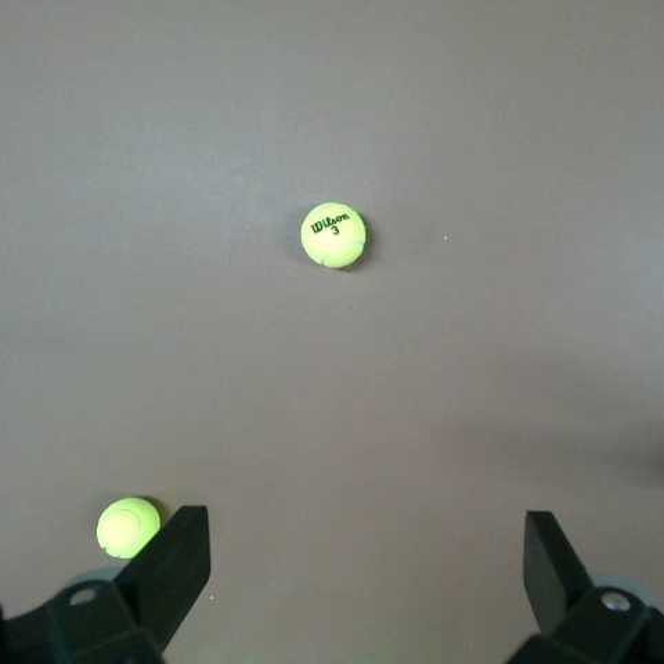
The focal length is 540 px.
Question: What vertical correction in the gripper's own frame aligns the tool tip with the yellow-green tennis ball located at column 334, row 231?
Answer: up 5.4 inches

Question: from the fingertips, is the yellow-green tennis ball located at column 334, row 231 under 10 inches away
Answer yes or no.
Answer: no

